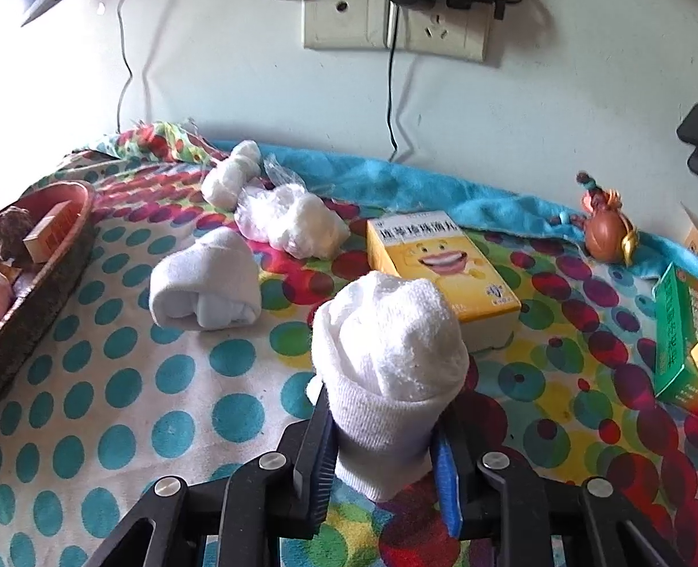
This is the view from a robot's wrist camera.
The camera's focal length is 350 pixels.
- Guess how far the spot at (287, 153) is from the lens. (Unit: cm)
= 34.0
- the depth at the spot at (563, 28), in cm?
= 19.7
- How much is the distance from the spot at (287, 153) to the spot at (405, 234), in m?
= 0.206
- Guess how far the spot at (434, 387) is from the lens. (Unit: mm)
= 82
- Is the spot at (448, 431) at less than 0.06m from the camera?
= no
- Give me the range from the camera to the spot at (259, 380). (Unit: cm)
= 15.8
